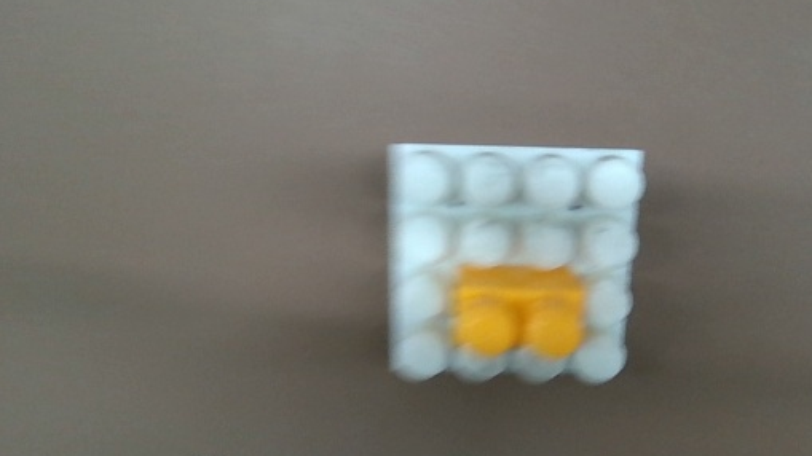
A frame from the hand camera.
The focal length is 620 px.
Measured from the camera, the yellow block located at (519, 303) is 30 centimeters away.
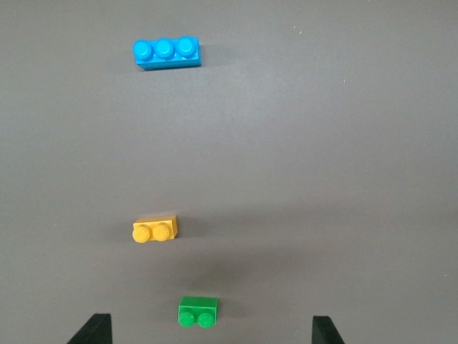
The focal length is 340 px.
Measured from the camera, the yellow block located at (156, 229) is 53 centimeters away.
